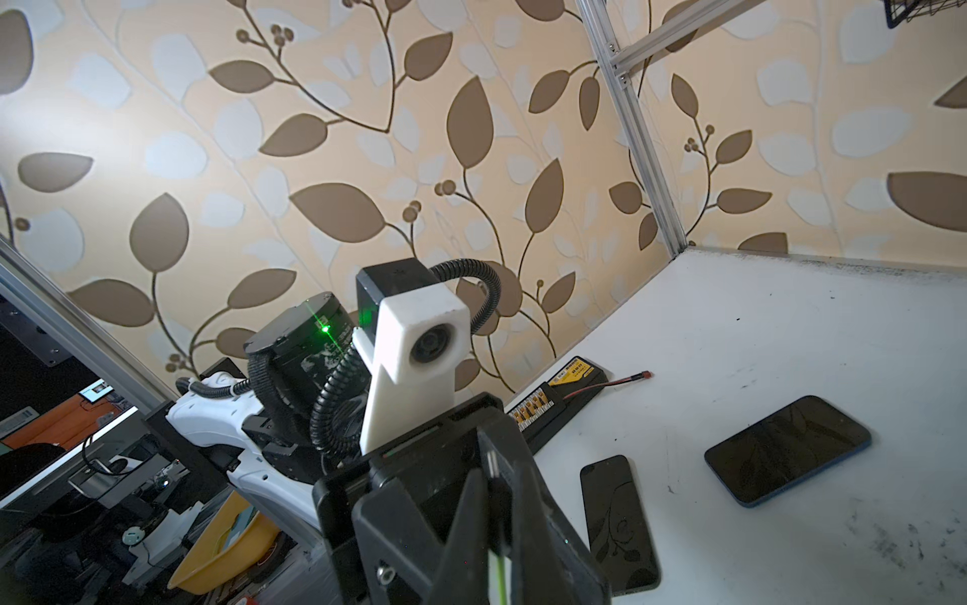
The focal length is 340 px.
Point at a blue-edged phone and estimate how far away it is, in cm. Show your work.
Location: (797, 442)
Opposite edges: (722, 481), (846, 416)
Span in pixels = √((846 - 722)² + (481 - 416)²) = 140 px
True span ≈ 14.6 cm
Depth = focal length · true span / span in pixels = 340 · 14.6 / 140 = 35.5 cm
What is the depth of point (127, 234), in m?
0.525
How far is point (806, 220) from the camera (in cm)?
55.4
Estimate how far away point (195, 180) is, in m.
0.536
